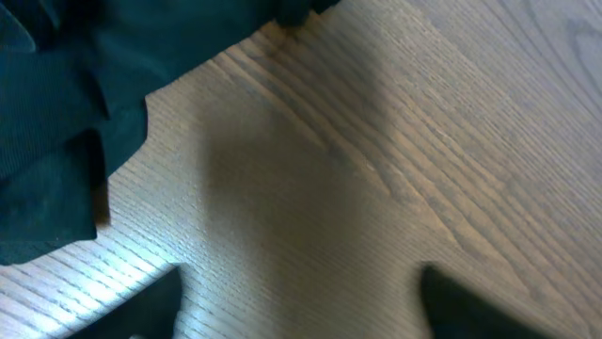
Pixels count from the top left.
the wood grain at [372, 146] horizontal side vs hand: right
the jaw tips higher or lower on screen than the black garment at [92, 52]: lower
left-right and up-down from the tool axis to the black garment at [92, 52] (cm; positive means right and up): -11, 6
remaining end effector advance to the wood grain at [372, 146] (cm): 14
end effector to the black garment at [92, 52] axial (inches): 4
